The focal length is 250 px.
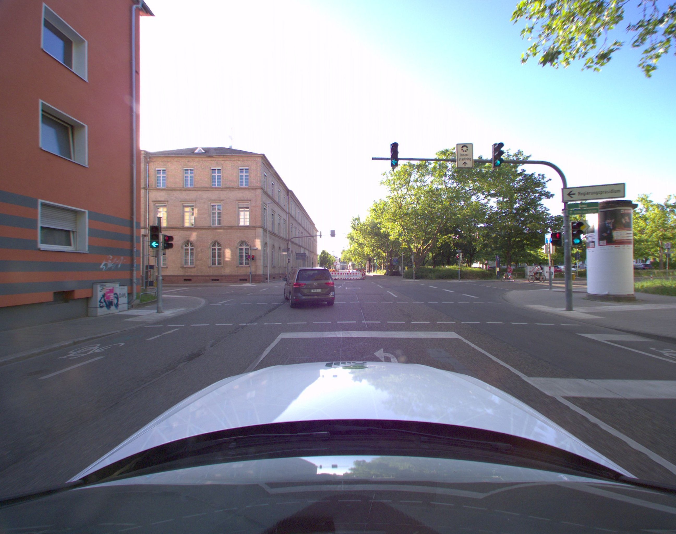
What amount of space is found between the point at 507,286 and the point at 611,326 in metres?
13.2

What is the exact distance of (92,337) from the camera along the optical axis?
603 cm

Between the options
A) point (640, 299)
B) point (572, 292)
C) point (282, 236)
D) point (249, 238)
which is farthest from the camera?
point (282, 236)

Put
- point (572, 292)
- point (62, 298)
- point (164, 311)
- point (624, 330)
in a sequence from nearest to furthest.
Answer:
1. point (624, 330)
2. point (62, 298)
3. point (164, 311)
4. point (572, 292)

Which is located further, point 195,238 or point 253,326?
point 195,238

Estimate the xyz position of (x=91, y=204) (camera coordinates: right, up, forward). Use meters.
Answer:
(-8.32, 1.99, 8.37)

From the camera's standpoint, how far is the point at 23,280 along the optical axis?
6.59m

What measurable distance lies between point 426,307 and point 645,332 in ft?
17.6

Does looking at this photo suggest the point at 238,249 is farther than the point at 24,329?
Yes

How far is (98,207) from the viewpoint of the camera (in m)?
8.61

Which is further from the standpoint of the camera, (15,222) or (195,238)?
(195,238)

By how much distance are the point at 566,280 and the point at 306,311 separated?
27932mm

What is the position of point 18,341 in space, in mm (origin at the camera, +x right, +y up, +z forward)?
(-7052, -1627, 5508)

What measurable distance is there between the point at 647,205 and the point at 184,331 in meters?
52.2

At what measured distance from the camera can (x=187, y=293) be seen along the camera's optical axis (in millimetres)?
17050

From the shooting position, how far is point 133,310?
978 cm

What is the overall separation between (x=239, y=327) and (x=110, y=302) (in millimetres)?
5694

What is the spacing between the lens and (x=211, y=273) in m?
27.0

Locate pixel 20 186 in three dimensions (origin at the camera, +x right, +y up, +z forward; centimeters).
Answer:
(-835, 202, 656)

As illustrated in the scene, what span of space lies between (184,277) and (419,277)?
27705mm

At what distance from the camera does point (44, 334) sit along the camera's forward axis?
241 inches

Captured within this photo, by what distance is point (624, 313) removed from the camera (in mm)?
8061

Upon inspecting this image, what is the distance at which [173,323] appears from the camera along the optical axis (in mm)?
7596
